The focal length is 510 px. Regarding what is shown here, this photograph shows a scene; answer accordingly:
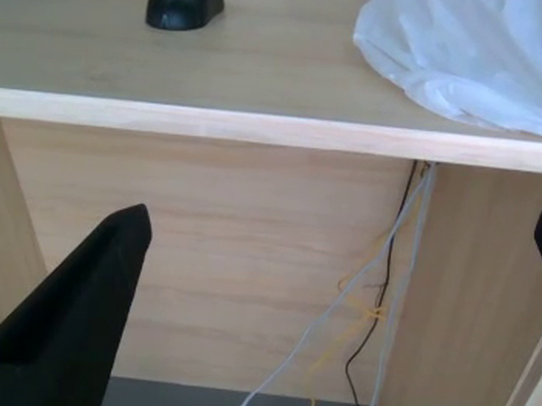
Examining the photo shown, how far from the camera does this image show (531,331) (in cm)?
38.8

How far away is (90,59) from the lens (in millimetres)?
349

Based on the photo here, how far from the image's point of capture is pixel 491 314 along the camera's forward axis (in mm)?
479

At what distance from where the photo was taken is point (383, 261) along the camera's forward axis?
873 millimetres

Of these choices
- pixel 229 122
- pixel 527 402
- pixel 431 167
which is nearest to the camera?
pixel 229 122

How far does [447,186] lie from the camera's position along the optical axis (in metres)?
0.70

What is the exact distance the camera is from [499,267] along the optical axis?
47.5 cm

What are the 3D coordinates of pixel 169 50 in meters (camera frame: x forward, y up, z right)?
(0.375, 0.108, -0.074)

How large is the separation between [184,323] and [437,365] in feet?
1.91

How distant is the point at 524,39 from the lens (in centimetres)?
25.5

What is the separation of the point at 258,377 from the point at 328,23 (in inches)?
33.99

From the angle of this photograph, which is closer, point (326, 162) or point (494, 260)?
point (494, 260)

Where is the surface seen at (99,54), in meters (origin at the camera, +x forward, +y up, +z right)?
(0.360, 0.100, -0.118)

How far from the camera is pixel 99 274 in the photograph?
9.9 cm

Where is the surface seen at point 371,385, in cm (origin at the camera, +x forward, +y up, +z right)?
(104.4, -39.6, 21.3)

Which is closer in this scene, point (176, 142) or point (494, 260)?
point (494, 260)

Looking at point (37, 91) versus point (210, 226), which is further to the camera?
point (210, 226)

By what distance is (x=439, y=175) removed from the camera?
74.6cm

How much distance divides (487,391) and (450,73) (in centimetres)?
33.2

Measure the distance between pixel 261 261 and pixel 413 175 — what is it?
32.6 cm

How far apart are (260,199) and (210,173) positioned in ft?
0.31

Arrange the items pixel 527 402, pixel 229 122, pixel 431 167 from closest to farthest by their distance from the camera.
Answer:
pixel 229 122, pixel 527 402, pixel 431 167
